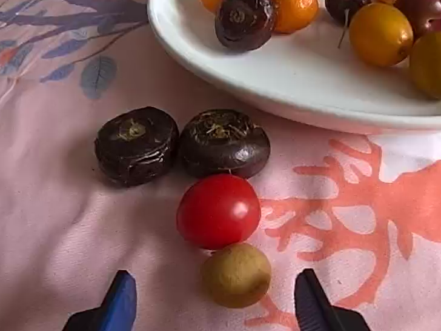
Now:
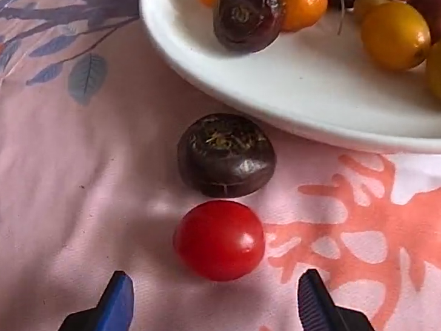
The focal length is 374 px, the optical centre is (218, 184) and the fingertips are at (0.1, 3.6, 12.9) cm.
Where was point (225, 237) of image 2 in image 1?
[223, 207]
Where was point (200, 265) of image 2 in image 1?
[201, 234]
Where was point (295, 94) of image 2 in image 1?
[288, 86]
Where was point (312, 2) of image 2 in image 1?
[304, 6]
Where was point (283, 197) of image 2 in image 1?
[279, 176]
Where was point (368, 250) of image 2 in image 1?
[358, 222]
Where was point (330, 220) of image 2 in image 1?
[322, 196]
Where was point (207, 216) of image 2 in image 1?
[208, 190]
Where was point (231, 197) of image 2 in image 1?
[231, 174]
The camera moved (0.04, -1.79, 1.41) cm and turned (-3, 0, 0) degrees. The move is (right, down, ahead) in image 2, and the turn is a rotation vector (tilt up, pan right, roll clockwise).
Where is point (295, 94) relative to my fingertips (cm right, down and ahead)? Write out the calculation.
In image 1: (288, 86)
Lens distortion: small
Corrected for the turn = (288, 86) rotated by (3, 0, 0) degrees = (289, 65)
Parallax in y = 65 - 94 = -29 px
Pixels from centre = 65 - 184 = -119 px
Depth = (focal length * move down - pixels from centre * move ahead) / parallax = (374 * (-1.79) - (-119) * 1.41) / (-29) = (-669.46 - (-167.79)) / (-29) = -501.67 / (-29) = 17.3 cm
Right of the camera ≈ 3.7 cm
Down from the camera ≈ -4.3 cm
Offset = (right, down, depth) - fingertips = (3.7, -4.3, 17.3) - (0.1, 3.6, 12.9) = (3.6, -7.9, 4.4) cm
Between the fingers? no
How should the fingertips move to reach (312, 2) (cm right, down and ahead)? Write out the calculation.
In image 1: (304, 6)
Lens distortion: large, but it mostly cancels out here
Corrected for the turn = (304, 6) rotated by (3, 0, 0) degrees = (306, -19)
Parallax in y = -19 - 2 = -21 px
Pixels from centre = -19 - 184 = -203 px
Depth = (focal length * move down - pixels from centre * move ahead) / parallax = (374 * (-1.79) - (-203) * 1.41) / (-21) = (-669.46 - (-286.23)) / (-21) = -383.23 / (-21) = 18.2 cm
Right of the camera ≈ 5.1 cm
Down from the camera ≈ -9.9 cm
Offset = (right, down, depth) - fingertips = (5.1, -9.9, 18.2) - (0.1, 3.6, 12.9) = (5.0, -13.5, 5.3) cm
Between the fingers? no
